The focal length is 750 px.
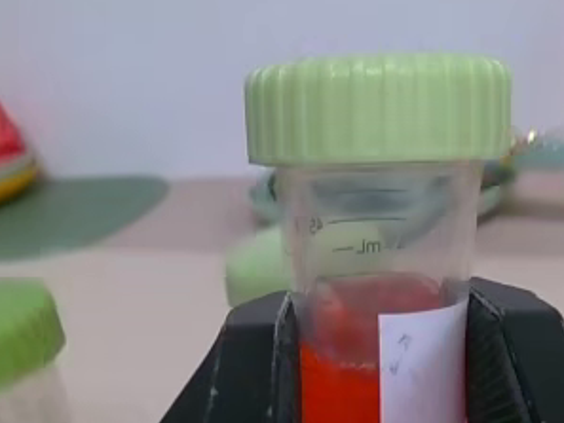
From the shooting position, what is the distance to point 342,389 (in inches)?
3.64

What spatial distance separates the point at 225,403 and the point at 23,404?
84mm

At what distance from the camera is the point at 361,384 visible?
92 millimetres

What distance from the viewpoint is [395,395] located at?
0.09 metres

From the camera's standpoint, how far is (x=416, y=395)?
91 mm

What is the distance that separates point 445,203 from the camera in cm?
9.0

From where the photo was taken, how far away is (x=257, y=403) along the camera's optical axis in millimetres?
75

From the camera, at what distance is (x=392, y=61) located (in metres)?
0.08

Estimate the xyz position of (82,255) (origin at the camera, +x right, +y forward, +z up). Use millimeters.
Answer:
(-142, 541, -32)

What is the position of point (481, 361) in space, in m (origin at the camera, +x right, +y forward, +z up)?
(0.024, 0.089, -0.018)

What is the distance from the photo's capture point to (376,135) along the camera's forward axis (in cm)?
8.3

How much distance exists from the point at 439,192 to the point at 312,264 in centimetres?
1.8

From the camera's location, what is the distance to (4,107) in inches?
29.33

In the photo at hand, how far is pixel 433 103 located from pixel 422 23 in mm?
537

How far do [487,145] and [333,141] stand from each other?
1.8 cm

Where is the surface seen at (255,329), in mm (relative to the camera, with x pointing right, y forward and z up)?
(-3, 91, -14)
